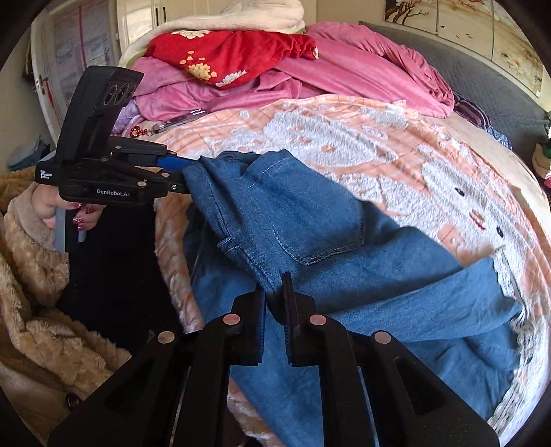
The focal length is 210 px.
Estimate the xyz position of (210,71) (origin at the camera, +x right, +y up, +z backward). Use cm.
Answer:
(-16.7, 40.9, -43.0)

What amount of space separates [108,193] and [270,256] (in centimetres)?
12.4

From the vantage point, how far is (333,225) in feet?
0.531

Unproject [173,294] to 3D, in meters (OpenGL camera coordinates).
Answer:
(-0.121, -0.083, -0.224)

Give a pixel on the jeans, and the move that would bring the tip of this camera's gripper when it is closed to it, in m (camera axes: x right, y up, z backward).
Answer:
(310,237), offset (0.026, 0.027, -0.027)

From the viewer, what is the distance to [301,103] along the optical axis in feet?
1.698

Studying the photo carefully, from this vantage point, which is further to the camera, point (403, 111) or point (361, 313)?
point (403, 111)

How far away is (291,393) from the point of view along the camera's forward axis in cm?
12.7

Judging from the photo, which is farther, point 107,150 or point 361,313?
point 107,150

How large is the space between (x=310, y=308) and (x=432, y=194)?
30.0cm

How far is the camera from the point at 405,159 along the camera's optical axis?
1.037 ft

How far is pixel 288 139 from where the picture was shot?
0.368 metres

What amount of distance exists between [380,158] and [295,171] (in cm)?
22.6

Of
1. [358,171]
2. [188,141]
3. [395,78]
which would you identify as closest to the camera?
[358,171]

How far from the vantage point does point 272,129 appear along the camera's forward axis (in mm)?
394

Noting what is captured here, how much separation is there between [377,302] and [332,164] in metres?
0.236

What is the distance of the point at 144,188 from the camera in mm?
130

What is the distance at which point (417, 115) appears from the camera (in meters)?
0.566
